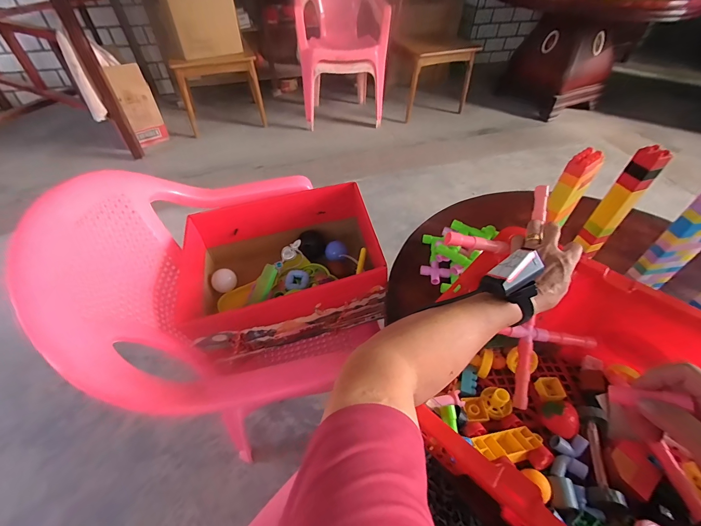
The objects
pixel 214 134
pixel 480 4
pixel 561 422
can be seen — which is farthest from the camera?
pixel 480 4

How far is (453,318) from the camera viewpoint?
1.116 ft

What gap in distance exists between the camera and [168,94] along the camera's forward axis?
2.229 m

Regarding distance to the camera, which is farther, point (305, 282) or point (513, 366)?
point (305, 282)

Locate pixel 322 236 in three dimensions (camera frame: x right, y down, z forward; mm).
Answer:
(-72, -67, 845)

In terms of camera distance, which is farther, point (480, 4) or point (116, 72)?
point (480, 4)

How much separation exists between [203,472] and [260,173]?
1310 millimetres

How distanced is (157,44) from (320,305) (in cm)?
227.2

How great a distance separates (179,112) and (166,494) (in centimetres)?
230.2

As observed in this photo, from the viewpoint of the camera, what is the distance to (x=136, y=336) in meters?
0.509

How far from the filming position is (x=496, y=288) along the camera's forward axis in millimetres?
358

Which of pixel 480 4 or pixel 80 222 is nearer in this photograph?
pixel 80 222

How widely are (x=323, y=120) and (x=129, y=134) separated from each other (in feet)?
3.381

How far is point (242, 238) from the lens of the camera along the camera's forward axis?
767mm

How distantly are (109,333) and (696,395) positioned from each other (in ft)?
2.121

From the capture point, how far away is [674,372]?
0.921 feet

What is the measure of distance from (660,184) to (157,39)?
112.01 inches

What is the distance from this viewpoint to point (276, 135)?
198.0 cm

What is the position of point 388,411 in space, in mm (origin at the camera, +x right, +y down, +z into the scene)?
(28, 107, 236)

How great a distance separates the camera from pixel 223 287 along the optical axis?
2.535 ft

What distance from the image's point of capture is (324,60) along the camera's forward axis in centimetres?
173.3

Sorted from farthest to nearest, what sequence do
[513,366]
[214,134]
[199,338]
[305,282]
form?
[214,134], [305,282], [199,338], [513,366]

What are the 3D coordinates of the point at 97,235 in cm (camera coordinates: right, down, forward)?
(-41.4, -4.5, 53.8)
